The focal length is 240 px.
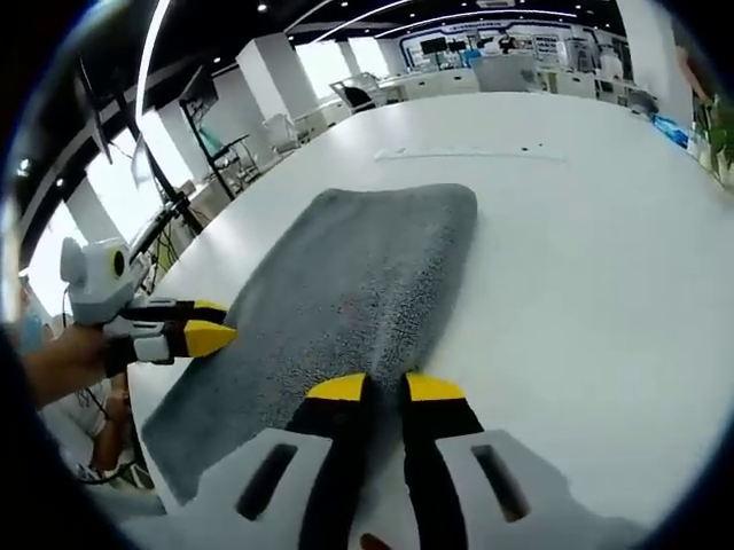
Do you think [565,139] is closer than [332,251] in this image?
No

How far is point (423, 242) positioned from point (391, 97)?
9.817 feet

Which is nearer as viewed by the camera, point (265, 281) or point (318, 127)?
point (265, 281)

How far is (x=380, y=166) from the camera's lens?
35.3cm

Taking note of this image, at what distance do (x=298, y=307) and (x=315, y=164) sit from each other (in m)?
0.43

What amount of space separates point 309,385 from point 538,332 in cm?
13.6

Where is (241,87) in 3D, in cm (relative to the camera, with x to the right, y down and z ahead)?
(-268.4, -350.3, 313.7)

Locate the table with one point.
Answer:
(598, 252)

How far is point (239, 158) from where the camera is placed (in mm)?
1817

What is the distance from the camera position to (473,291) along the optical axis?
0.15 meters

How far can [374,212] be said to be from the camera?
211 millimetres

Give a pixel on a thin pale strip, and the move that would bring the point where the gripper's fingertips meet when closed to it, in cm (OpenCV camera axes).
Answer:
(471, 151), offset (11.9, -21.9, 16.9)

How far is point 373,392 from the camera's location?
4.18 inches

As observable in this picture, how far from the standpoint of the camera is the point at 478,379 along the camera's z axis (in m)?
0.11

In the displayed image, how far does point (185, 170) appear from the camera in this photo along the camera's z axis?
306.2cm

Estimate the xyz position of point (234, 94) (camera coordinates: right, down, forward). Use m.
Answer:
(-2.773, -3.315, 3.103)

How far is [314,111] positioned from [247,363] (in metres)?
4.15

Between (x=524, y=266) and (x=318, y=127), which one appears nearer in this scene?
(x=524, y=266)

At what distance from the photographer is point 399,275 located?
15.2 centimetres
